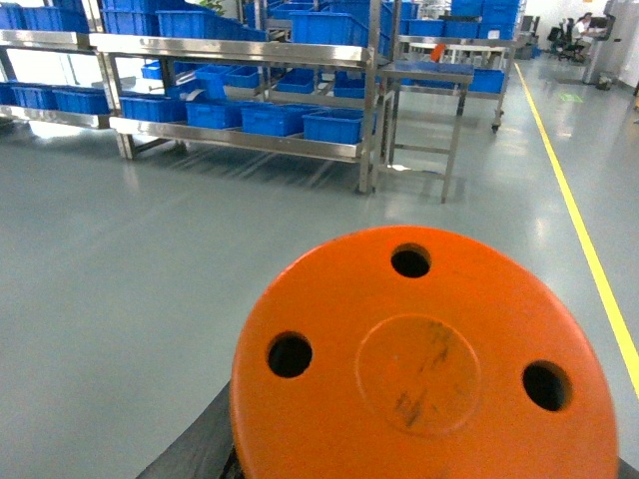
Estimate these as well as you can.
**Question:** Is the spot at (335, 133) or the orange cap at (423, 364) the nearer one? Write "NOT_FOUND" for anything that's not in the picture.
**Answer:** The orange cap at (423, 364)

